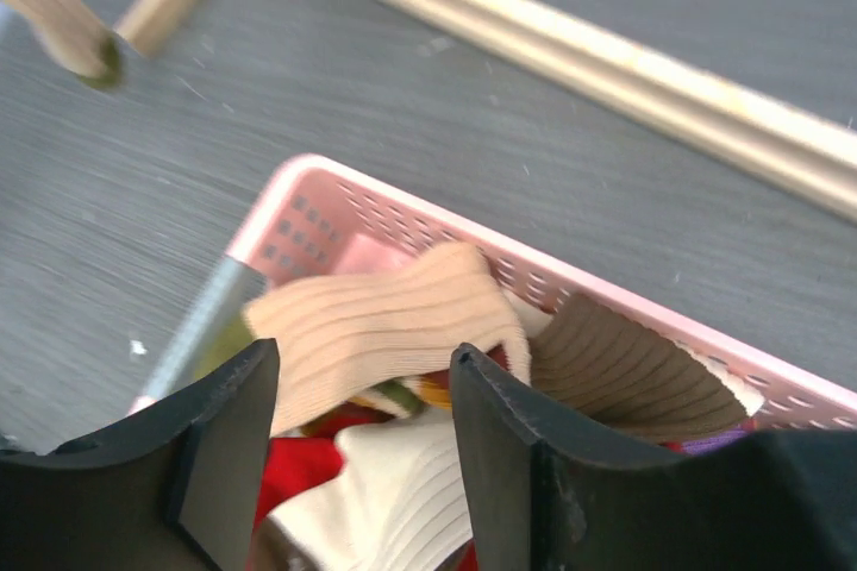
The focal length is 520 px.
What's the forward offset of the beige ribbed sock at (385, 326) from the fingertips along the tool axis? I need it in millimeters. Around 48 millimeters forward.
